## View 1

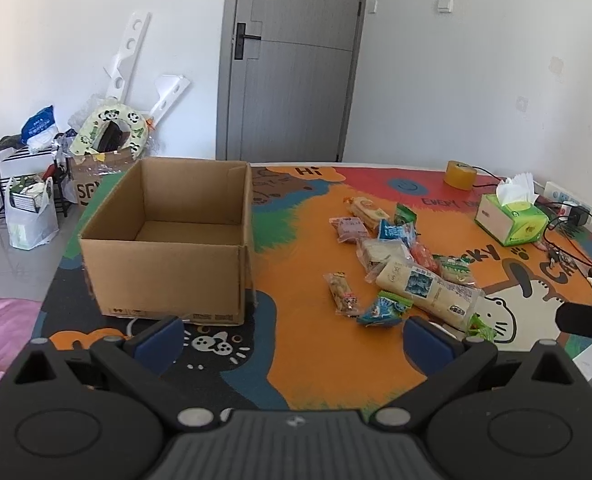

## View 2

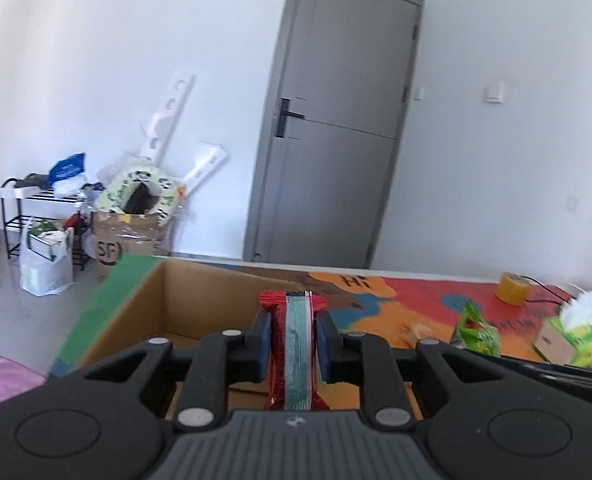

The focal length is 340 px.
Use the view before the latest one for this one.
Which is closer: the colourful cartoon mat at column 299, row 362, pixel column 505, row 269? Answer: The colourful cartoon mat at column 299, row 362
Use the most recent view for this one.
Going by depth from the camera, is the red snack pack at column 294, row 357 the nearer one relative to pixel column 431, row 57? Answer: Yes
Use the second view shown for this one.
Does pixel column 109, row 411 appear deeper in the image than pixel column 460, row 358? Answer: No
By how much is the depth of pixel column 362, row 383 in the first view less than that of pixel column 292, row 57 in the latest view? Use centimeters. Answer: 142.8 cm
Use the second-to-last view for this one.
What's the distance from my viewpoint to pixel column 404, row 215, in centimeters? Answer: 49.2 cm
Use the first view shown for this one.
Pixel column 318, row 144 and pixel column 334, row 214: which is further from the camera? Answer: Pixel column 318, row 144
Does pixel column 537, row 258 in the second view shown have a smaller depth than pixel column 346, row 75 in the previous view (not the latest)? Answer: Yes
